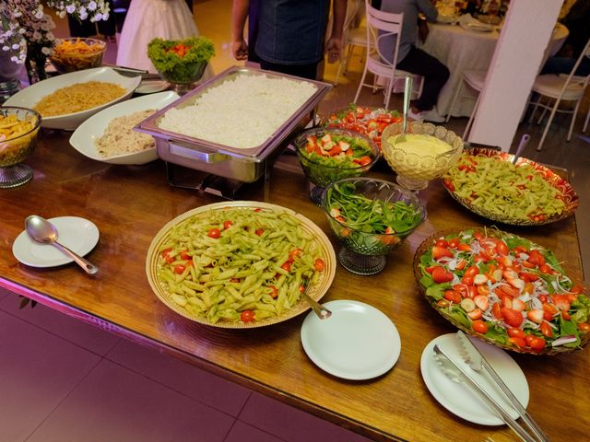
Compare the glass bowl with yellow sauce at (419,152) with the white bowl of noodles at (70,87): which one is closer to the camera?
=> The glass bowl with yellow sauce is closer.
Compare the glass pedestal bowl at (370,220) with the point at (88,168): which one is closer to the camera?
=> The glass pedestal bowl at (370,220) is closer.
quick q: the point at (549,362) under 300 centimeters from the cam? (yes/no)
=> yes
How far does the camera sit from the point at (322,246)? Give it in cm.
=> Looks like 127.5 centimeters.
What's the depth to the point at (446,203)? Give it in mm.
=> About 1520 millimeters from the camera.
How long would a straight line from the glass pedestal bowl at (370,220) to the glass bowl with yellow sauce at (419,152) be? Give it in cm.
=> About 31.9 centimeters apart.
